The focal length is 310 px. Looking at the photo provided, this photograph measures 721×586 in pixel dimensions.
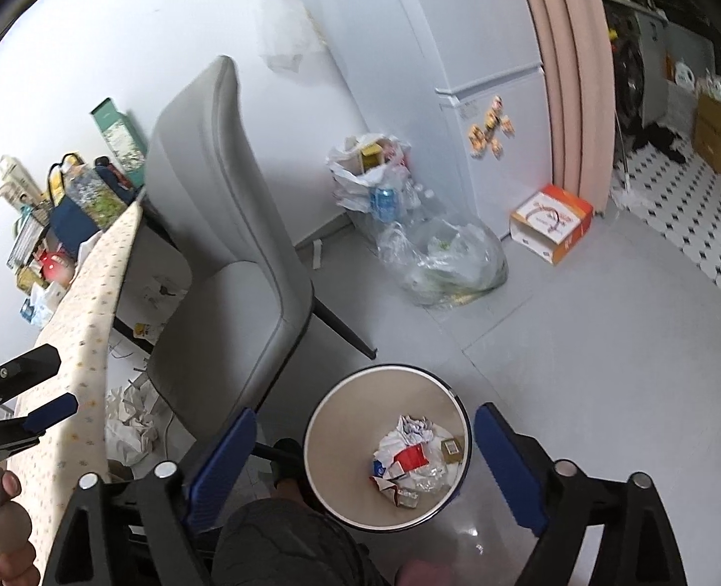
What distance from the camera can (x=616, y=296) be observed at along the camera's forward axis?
72.3 cm

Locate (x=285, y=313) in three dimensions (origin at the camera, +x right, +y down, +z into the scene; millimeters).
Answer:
(-141, 37, 564)

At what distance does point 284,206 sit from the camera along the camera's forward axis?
1219mm

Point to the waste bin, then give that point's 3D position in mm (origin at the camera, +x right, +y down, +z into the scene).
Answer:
(324,459), at (-58, 261, 430)

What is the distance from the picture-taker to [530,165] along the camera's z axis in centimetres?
85.6

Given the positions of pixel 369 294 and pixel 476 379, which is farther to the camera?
pixel 369 294

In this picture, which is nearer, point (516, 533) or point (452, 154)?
point (516, 533)

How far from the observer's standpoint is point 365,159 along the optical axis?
3.344 feet

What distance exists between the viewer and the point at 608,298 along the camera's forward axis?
73.2cm

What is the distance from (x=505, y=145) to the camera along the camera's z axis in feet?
2.498

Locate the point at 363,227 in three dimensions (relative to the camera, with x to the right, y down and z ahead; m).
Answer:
(0.012, -0.261, 1.210)

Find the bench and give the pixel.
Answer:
(80, 340)

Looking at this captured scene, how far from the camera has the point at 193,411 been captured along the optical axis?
52.0cm

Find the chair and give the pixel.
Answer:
(244,260)

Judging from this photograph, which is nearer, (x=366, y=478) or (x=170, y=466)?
(x=170, y=466)

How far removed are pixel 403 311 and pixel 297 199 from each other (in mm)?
645

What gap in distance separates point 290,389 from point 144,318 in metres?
0.776

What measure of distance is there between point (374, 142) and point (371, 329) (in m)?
0.667

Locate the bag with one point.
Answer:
[444,260]

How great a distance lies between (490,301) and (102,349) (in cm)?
95.4

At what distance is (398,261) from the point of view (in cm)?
90.1
